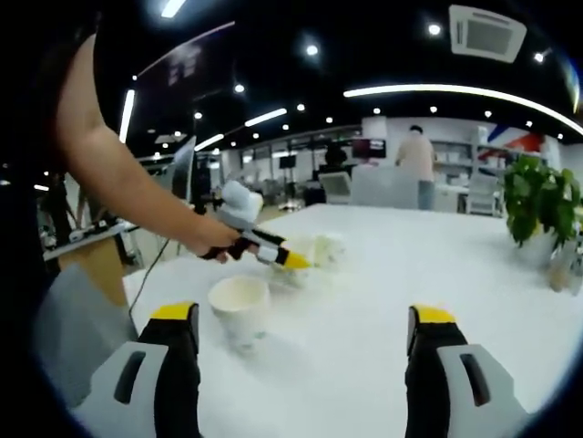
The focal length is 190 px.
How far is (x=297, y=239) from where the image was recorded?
43.1cm

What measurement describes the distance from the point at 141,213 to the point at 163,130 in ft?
18.210

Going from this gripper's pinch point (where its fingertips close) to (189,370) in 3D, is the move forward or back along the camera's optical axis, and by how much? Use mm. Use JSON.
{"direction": "back", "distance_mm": 77}

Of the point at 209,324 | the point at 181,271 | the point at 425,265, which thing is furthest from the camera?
the point at 181,271

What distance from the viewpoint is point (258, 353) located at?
0.695 feet

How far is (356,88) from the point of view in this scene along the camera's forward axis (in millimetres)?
3171

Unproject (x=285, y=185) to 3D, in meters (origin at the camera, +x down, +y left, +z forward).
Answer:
(-1.134, 0.466, 5.945)

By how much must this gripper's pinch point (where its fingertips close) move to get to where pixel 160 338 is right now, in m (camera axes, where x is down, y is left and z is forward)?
(-0.003, 0.075, -0.069)

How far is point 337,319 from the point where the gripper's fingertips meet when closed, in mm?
184

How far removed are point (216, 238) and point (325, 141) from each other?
5.912m

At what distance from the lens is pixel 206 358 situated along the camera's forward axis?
19.5 centimetres

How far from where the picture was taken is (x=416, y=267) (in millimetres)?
393

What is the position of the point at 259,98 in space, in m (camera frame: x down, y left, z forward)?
(-2.746, 0.917, 3.578)

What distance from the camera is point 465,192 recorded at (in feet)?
6.385

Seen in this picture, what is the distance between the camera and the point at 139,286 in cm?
35.6

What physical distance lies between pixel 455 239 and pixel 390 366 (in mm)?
562

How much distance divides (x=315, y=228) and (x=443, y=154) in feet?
15.778

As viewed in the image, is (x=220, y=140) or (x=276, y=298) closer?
(x=276, y=298)

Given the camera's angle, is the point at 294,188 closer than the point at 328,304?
No

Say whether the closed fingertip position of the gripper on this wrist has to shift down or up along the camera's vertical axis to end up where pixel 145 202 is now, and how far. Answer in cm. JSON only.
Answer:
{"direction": "up", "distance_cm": 8.6}

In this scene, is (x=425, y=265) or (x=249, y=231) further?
(x=425, y=265)

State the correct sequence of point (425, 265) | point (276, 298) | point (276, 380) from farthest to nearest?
point (425, 265) > point (276, 298) > point (276, 380)

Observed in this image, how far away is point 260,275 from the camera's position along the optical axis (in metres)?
0.436

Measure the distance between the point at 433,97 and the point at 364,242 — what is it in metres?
5.096

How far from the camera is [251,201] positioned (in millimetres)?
320

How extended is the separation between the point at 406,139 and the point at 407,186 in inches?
60.48

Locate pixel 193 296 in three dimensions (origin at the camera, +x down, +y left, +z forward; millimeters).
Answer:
(158, 228, 345)
